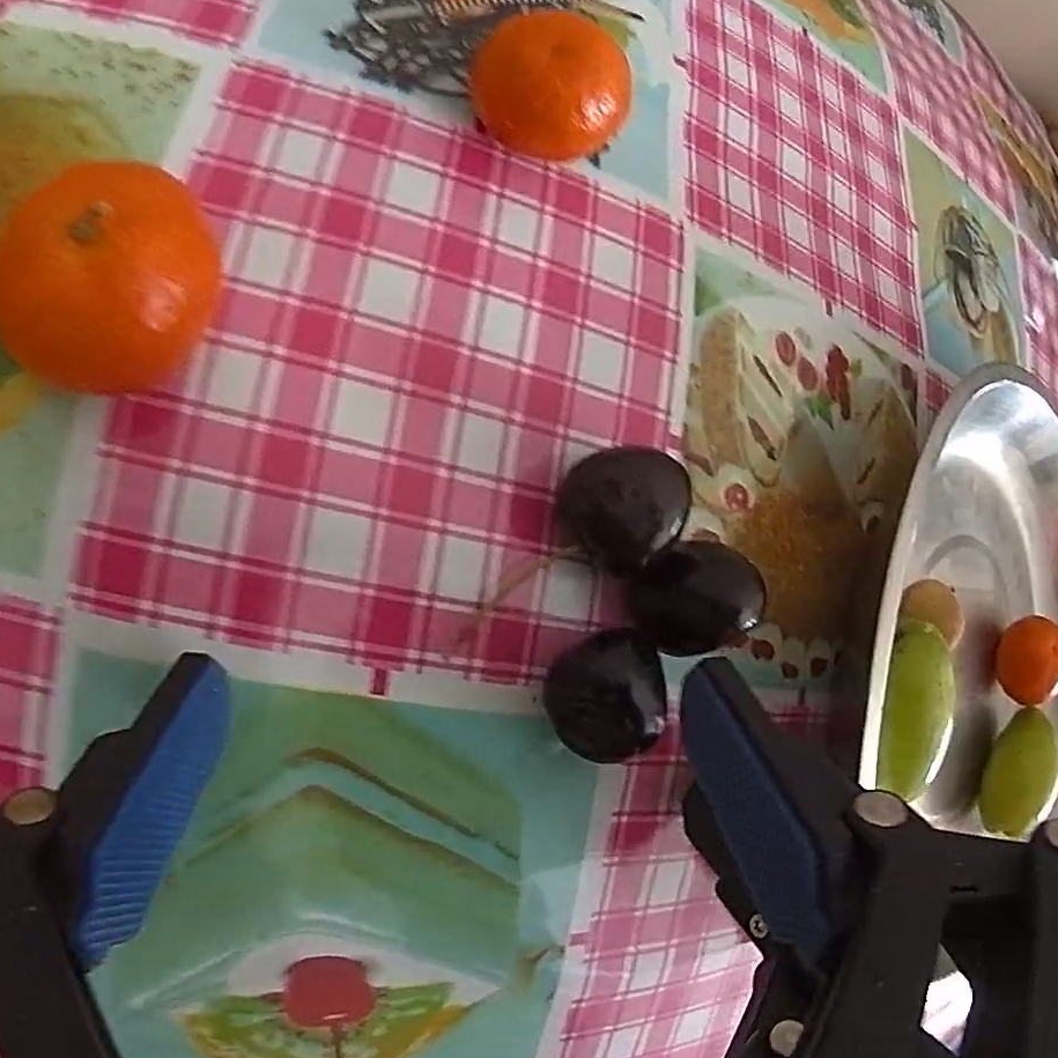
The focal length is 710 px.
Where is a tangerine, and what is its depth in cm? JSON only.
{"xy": [106, 258], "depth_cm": 9.2}
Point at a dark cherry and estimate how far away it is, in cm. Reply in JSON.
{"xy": [601, 692], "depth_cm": 12.9}
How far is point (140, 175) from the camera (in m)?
0.098
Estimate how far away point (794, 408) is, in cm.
18.5
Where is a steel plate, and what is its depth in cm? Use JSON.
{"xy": [1000, 519], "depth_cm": 23.1}
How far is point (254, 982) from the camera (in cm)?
11.3
